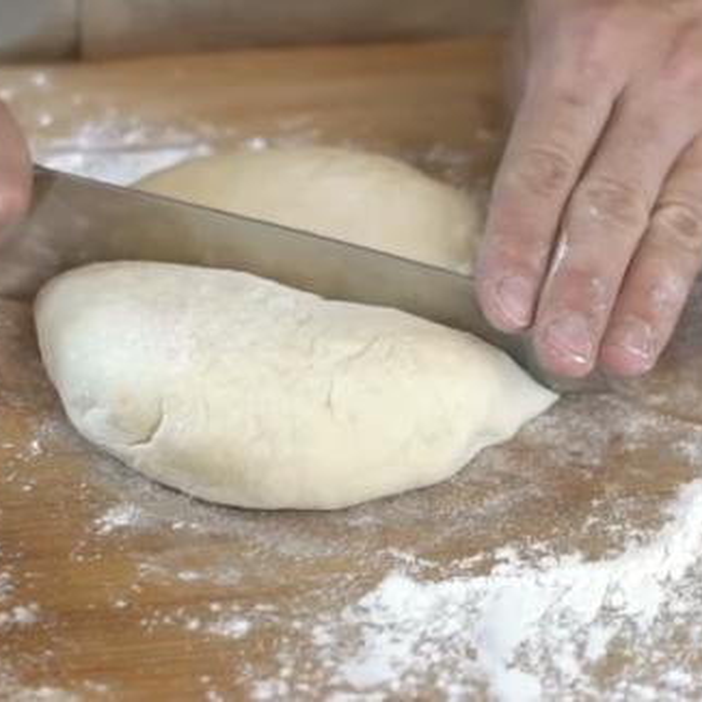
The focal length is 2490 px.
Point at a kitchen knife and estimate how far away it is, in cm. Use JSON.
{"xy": [234, 245], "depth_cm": 78.8}
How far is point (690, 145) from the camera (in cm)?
80.2
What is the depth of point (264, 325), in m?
0.765
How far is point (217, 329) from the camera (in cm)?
76.3
